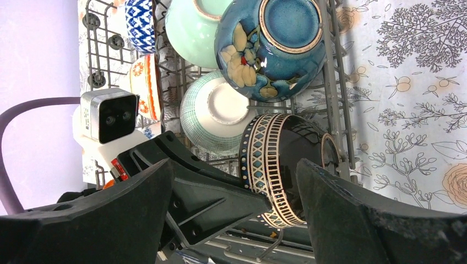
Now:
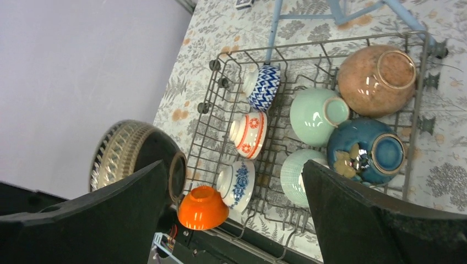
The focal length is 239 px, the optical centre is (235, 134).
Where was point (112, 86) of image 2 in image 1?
[7, 98]
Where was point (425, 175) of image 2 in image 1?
[374, 42]
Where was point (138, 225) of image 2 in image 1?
on the gripper
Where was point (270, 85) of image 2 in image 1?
[141, 11]
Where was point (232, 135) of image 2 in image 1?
hidden
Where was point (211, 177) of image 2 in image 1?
hidden
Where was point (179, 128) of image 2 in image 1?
hidden
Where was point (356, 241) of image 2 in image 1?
on the gripper
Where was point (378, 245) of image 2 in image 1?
on the gripper
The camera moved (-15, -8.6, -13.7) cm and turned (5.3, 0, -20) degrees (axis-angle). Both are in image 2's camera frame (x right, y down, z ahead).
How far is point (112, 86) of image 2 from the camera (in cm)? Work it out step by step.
Match in image 1: (7, 98)
Lens distortion: small
Corrected for the turn = (7, 98) rotated by (-5.3, 0, 20) degrees = (34, 46)
Parallax in x = 34 − 112 = -78 px
Pixels from centre = 34 − 235 = -201 px
Depth = (focal length × move right − pixels from centre × move ahead) / parallax = (239 × (-15) − (-201) × (-13.7)) / (-78) = (-3585 − 2753.7) / (-78) = -6338.7 / (-78) = 81.3 cm
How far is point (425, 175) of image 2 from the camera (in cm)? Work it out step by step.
Match in image 1: (374, 42)
Lens distortion: small
Corrected for the turn = (374, 42) rotated by (-5.3, 0, 20) degrees = (390, 117)
Parallax in y = 117 − 175 = -58 px
Pixels from centre = 117 − 134 = -17 px
Depth = (focal length × move down − pixels from centre × move ahead) / parallax = (239 × (-8.6) − (-17) × (-13.7)) / (-58) = (-2055.4 − 232.9) / (-58) = -2288.3 / (-58) = 39.5 cm
